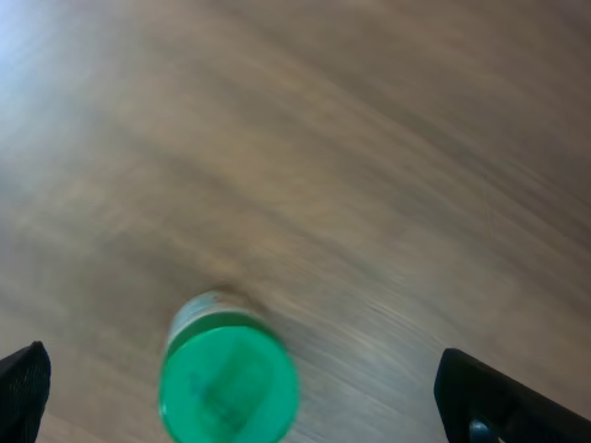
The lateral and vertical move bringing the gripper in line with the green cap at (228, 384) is 0.006 m left and 0.062 m down.
